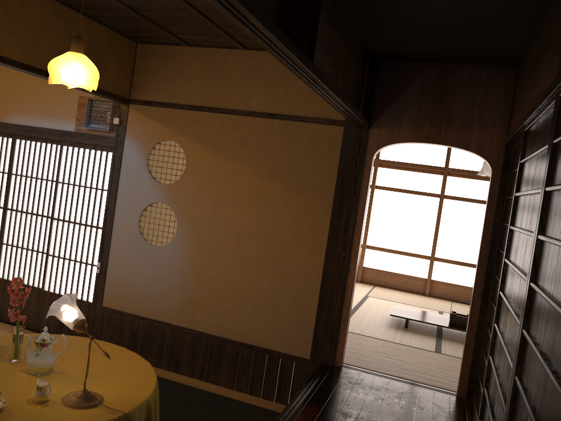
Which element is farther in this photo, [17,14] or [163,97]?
[163,97]

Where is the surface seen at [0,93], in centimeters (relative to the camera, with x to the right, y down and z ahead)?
(-302, -126, 540)

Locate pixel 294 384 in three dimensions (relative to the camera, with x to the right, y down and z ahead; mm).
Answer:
(120, 1491, 4372)

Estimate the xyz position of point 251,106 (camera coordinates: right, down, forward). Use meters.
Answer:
(-0.26, -0.93, 4.49)

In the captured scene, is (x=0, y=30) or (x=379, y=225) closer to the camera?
(x=0, y=30)

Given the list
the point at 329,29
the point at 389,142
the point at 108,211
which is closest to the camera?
the point at 329,29

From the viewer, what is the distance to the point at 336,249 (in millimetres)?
4246

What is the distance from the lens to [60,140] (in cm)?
518

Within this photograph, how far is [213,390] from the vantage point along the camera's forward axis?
4.49 metres

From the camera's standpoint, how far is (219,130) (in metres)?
4.59

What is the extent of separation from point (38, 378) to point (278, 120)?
8.90ft

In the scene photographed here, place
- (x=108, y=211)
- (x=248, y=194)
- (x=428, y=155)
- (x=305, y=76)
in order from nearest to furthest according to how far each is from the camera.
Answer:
1. (x=305, y=76)
2. (x=248, y=194)
3. (x=108, y=211)
4. (x=428, y=155)

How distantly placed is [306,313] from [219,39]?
2471 millimetres

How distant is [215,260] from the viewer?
4611mm

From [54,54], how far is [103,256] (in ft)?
6.51

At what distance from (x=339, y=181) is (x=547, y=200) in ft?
7.56

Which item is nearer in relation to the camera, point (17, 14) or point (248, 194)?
point (17, 14)

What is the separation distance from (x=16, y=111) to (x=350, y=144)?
3.61 meters

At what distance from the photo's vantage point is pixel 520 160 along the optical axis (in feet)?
9.50

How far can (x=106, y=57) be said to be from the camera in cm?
448

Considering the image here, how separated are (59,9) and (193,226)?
6.88 ft

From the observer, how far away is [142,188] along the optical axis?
4848 millimetres

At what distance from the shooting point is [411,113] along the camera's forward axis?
4.05 metres
